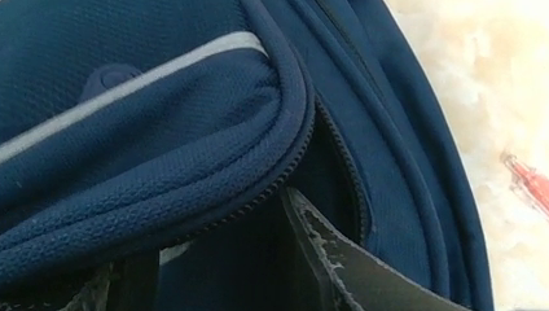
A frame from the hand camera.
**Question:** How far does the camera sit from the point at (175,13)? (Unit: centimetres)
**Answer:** 14.5 centimetres

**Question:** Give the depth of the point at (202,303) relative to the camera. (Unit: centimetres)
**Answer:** 14.8 centimetres

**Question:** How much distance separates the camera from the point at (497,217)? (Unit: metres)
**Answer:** 0.281 metres

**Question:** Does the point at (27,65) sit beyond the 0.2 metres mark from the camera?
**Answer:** no

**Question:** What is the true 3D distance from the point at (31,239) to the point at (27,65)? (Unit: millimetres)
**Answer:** 59 millimetres

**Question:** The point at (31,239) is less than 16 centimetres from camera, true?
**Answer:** yes

